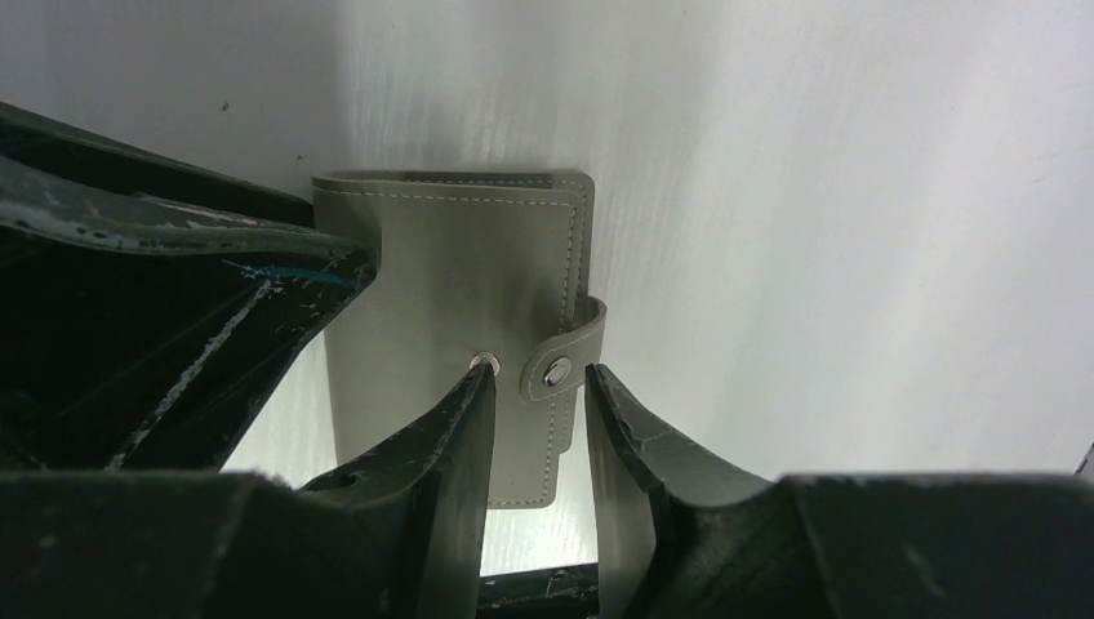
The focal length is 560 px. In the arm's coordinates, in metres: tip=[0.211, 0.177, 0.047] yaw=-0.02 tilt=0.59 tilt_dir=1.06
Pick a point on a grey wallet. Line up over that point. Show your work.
Grey wallet: pixel (476, 297)
Where the gripper would land: (529, 360)
Offset right in the picture ≈ -0.012 m
Offset up in the picture ≈ 0.017 m
Picture right, in the arm's axes = (cos(yaw), sin(yaw)) = (cos(-0.02), sin(-0.02)) = (1.000, -0.020)
Picture up, in the arm's axes = (-sin(yaw), cos(yaw)) = (0.020, 1.000)
Move = offset right × picture right + offset up × picture up = -0.012 × (1.000, -0.020) + 0.017 × (0.020, 1.000) = (-0.012, 0.017) m
Target = tip + move = (0.211, 0.177) + (-0.012, 0.017) = (0.199, 0.194) m
Distance to move = √((-0.012)² + 0.017²) = 0.021 m
Already lined up (within 0.02 m)? 0.021 ≥ 0.02, so no
